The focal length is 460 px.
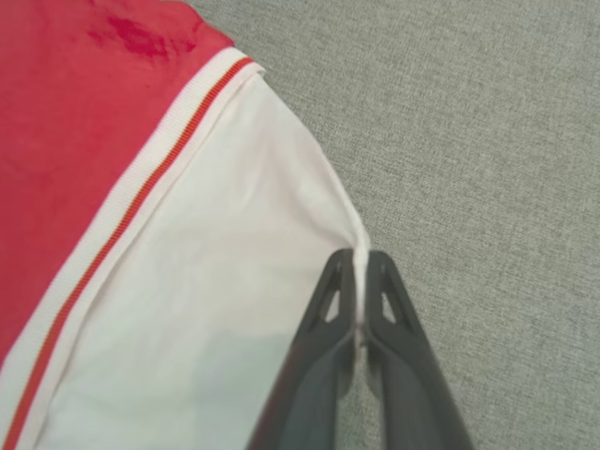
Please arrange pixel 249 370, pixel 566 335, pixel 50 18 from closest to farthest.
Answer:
pixel 249 370 < pixel 566 335 < pixel 50 18

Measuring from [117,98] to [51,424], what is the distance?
11.2cm

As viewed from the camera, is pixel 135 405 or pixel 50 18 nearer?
pixel 135 405

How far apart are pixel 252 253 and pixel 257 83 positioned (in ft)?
0.211

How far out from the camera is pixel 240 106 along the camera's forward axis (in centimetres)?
16.5

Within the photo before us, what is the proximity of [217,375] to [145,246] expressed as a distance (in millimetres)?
49

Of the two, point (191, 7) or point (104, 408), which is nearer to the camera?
point (104, 408)

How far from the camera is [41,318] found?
0.147 metres

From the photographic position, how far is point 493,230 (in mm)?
170

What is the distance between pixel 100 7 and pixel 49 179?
0.073m

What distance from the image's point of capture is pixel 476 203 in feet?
0.568

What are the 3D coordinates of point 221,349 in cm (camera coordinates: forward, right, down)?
(14.3, -2.4, 3.9)

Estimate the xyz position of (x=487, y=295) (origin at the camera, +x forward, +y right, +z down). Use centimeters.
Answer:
(16.4, 7.0, 2.7)

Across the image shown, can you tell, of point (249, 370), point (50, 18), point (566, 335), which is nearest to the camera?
point (249, 370)

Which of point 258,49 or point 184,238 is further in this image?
point 258,49

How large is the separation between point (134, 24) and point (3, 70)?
0.165 feet

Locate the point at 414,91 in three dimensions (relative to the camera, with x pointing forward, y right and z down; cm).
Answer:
(18.5, 4.8, -5.6)

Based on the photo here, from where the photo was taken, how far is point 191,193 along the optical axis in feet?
0.517

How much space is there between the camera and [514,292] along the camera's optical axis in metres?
0.165

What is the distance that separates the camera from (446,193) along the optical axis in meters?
0.174

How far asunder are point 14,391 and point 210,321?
0.201 ft

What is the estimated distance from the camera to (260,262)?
0.145 meters

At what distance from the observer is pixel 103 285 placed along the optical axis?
15.1cm
